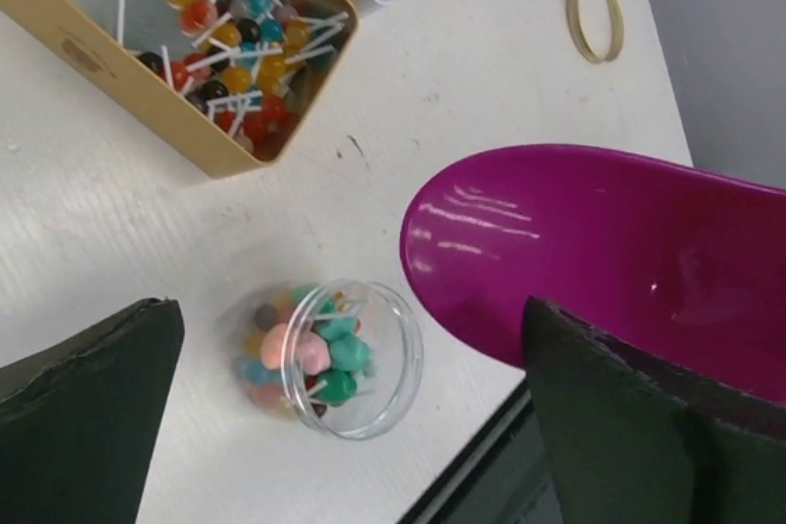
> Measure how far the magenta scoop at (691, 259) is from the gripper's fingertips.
About 9.2 cm straight-line.
